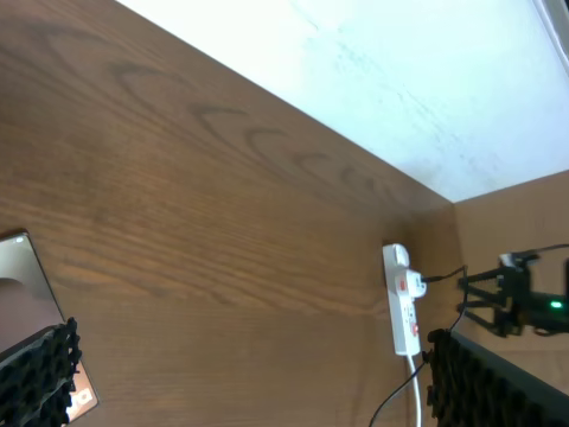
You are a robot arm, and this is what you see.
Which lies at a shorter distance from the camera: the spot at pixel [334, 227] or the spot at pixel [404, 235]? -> The spot at pixel [334, 227], it seems.
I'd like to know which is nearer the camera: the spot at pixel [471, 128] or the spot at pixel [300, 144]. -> Going with the spot at pixel [300, 144].
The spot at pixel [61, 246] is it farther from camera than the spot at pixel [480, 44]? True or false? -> false
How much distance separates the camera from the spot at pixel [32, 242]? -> That's 32.7 cm.
